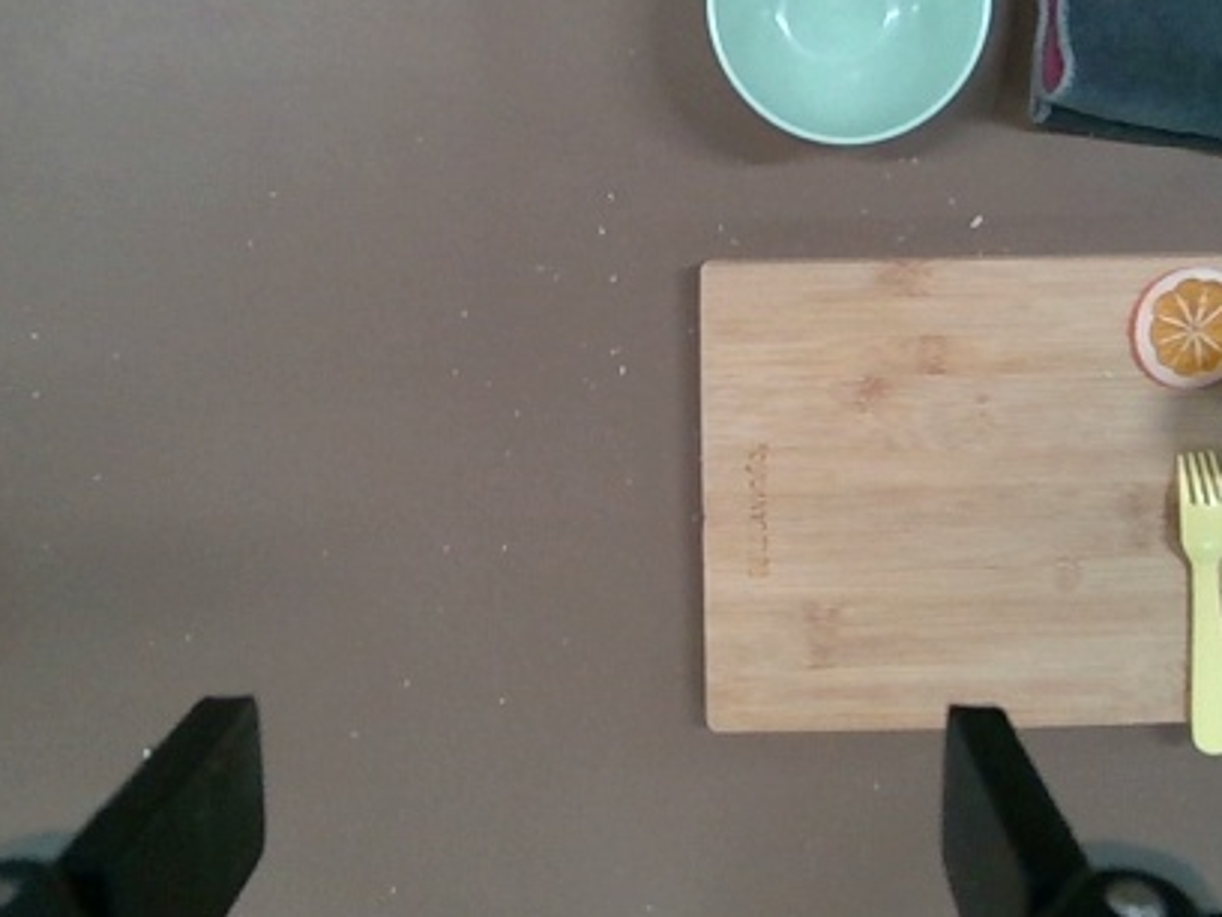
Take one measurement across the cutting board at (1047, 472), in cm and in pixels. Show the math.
True size ≈ 23.5 cm
Opposite edges: (1045, 258), (1050, 722)
Size in pixels = √((1050 - 1045)² + (722 - 258)²) = 464 px
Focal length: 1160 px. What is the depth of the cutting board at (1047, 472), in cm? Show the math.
Depth = focal length × true size / size in pixels = 1160 × 23.5 / 464 = 58.8 cm
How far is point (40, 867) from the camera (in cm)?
11.4
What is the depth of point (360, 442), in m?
0.572
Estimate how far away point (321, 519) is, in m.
0.578
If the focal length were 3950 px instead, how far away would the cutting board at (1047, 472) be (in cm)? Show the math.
Depth = focal length × true size / size in pixels = 3950 × 23.5 / 464 = 200.1 cm
